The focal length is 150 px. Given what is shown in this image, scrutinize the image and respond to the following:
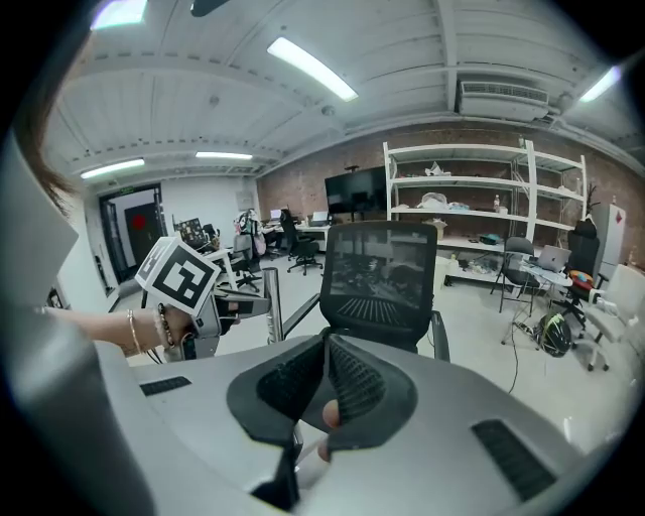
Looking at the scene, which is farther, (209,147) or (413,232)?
(209,147)

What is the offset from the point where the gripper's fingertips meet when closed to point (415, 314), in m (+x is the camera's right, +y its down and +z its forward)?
(0.361, 0.159, 0.433)

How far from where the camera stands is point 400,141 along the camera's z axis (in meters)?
2.25

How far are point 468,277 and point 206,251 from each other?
3.55 meters

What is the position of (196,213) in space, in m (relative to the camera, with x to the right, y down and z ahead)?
(-4.214, -1.571, 3.908)

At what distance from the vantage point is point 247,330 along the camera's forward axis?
1.55 metres

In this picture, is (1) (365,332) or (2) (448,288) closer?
(1) (365,332)

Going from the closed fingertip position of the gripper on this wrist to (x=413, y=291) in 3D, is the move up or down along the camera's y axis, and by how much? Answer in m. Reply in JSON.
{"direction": "down", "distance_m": 0.066}

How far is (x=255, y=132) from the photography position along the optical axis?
8.474 ft

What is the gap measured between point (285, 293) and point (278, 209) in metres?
3.47

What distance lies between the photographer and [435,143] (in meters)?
1.91

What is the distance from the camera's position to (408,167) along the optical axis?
7.620 ft

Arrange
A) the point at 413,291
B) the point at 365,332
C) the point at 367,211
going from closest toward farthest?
the point at 413,291
the point at 365,332
the point at 367,211

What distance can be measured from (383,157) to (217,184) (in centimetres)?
516.1

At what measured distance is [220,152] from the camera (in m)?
2.49

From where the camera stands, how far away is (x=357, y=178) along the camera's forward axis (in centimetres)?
257.1

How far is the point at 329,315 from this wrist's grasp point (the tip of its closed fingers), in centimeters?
68.2

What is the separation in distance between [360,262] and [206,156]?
5029mm

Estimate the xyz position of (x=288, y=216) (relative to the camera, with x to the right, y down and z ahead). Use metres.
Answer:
(-0.728, -0.875, 2.809)

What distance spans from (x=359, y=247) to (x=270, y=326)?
510 millimetres

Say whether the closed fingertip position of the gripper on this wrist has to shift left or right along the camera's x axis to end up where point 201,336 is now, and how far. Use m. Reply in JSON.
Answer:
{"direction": "left", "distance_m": 0.149}

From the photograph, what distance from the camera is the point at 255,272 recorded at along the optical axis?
300.5 cm

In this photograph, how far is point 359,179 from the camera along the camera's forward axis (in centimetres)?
256.0

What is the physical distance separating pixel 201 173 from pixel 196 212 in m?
1.22

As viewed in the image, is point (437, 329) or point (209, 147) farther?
point (209, 147)

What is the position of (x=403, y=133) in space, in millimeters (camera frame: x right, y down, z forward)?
(1431, -2394, 2164)

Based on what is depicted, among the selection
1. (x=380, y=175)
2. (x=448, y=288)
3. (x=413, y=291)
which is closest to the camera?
(x=413, y=291)
